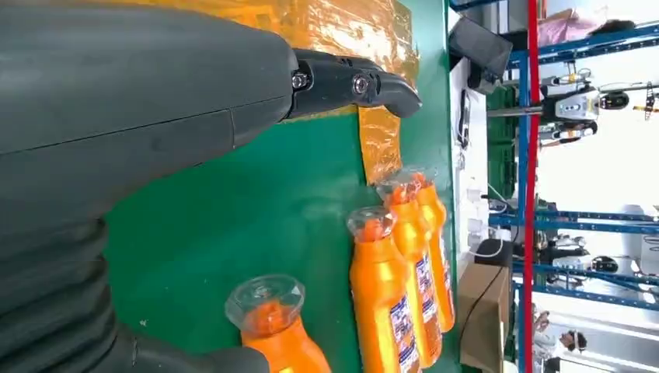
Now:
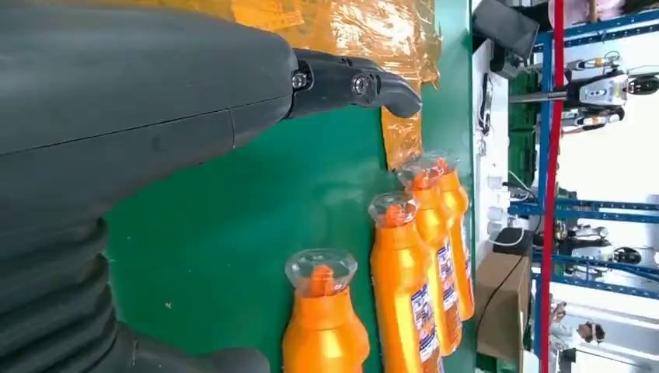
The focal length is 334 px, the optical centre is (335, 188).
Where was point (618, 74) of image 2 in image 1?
[590, 90]
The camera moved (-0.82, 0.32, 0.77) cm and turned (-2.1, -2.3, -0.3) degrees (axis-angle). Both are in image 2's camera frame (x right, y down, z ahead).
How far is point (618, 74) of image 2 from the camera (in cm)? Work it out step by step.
Match in image 1: (590, 90)
Lens distortion: small
Corrected for the turn = (590, 90) rotated by (2.1, 2.3, 0.3) degrees = (616, 75)
Disparity in x = 616 - 618 = -2 px, too small to triangulate
Depth by eye ≈ 242.7 cm
